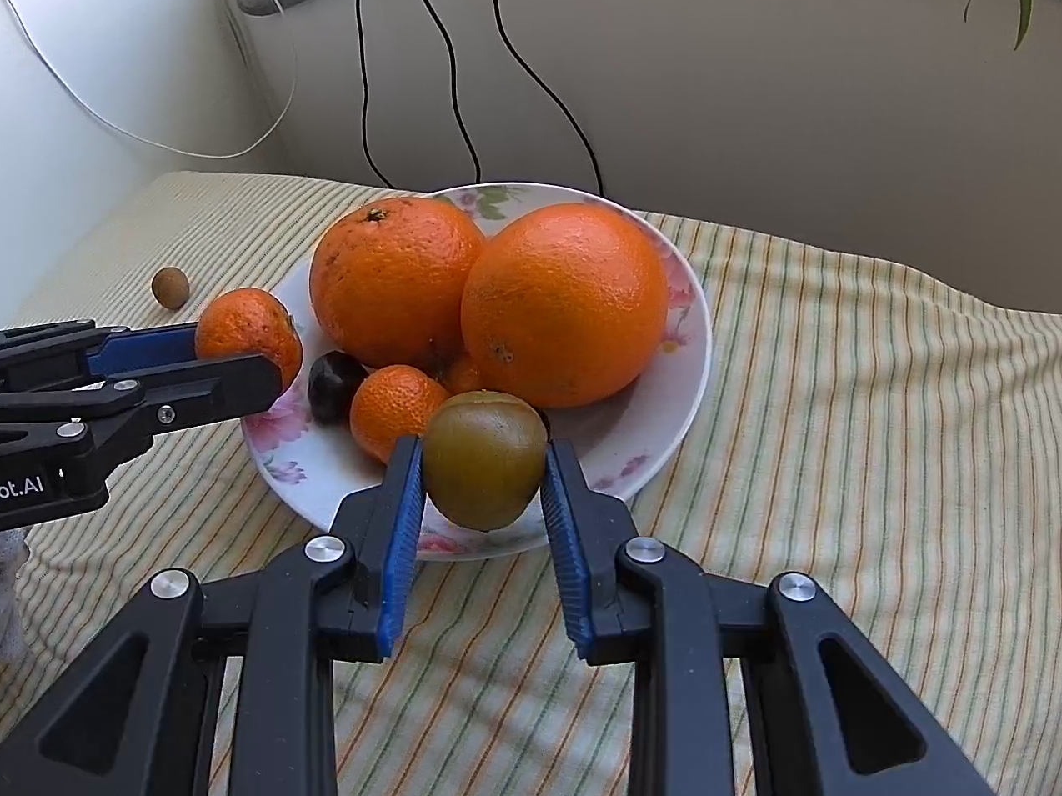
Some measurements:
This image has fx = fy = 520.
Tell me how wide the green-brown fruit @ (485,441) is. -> Approx. 2.8 cm.
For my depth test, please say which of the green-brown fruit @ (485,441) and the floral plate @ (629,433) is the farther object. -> The floral plate.
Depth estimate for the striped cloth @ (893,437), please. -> Approx. 14.5 cm.
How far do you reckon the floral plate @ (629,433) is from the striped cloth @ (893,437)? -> Approx. 11.2 cm.
